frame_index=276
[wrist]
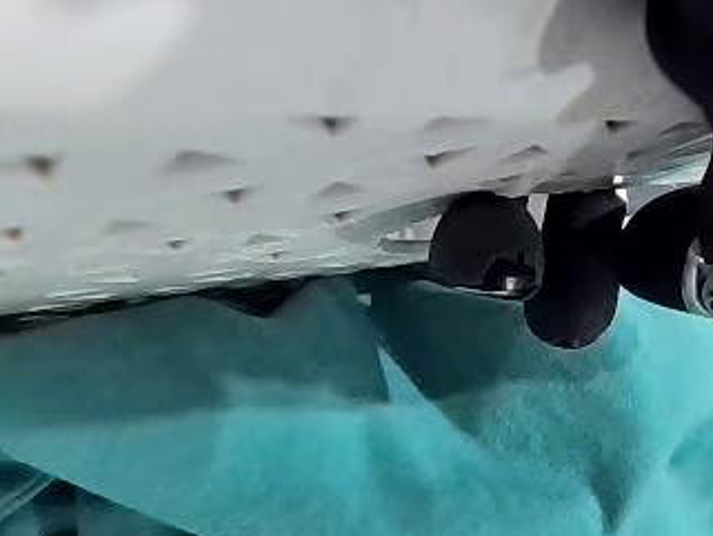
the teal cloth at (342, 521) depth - 12.3 cm.
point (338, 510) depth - 12.3 cm.
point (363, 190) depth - 8.9 cm.
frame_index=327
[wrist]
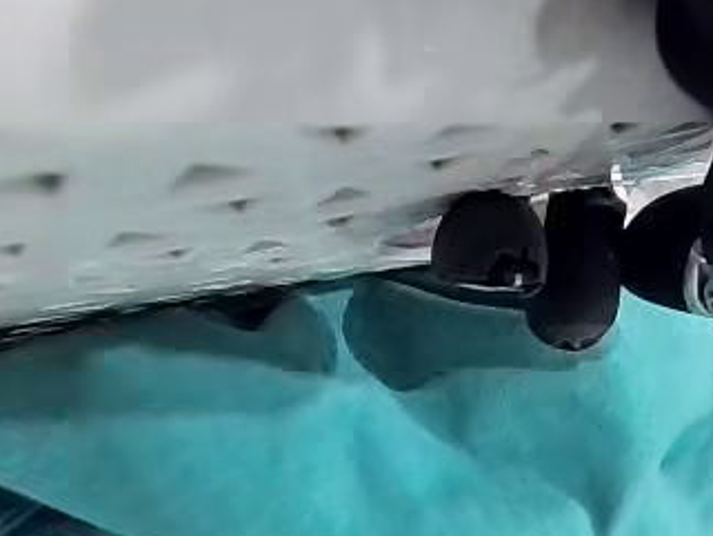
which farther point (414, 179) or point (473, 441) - Point (473, 441).
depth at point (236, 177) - 6.9 cm.
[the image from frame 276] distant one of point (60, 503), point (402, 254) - Point (60, 503).
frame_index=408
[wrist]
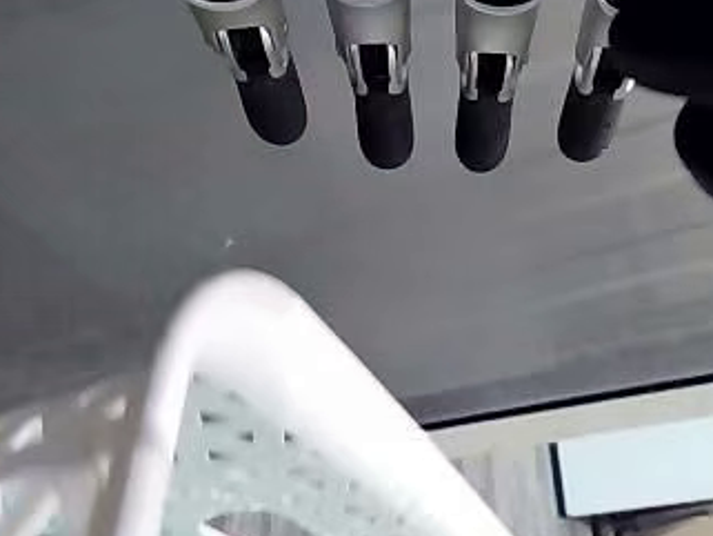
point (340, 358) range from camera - 15.4 cm.
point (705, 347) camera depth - 54.0 cm.
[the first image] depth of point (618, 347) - 12.6 cm.
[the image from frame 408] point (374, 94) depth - 15.1 cm.
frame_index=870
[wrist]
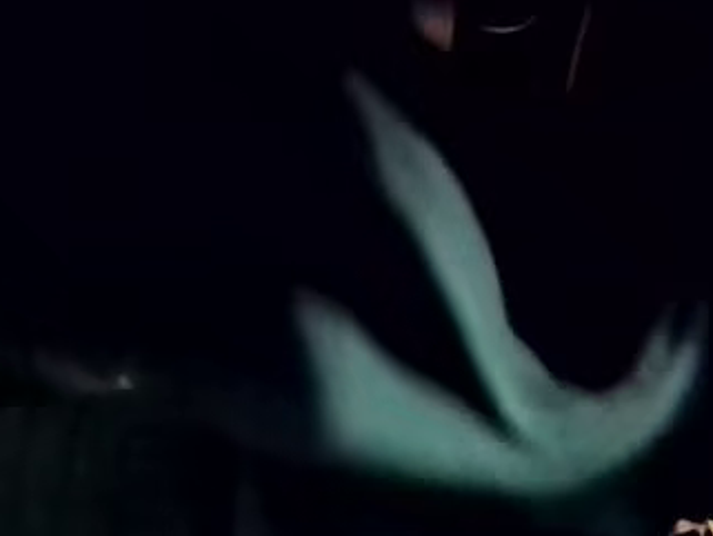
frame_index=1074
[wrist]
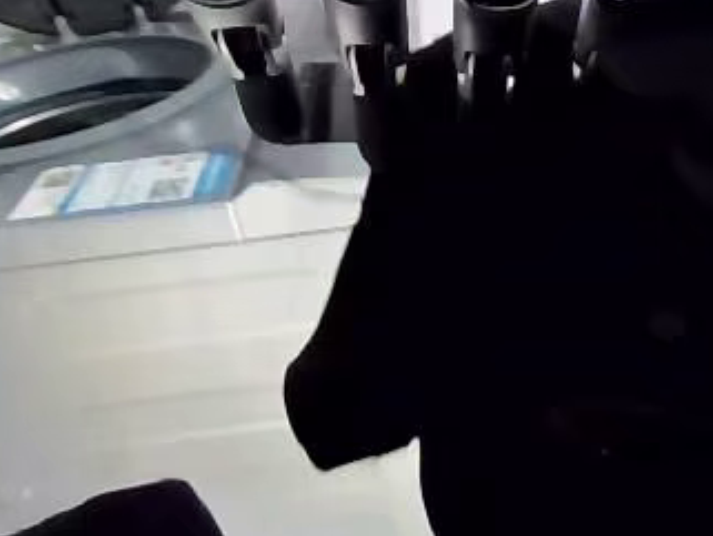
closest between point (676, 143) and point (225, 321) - Point (676, 143).
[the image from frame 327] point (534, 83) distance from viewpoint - 6.5 cm.
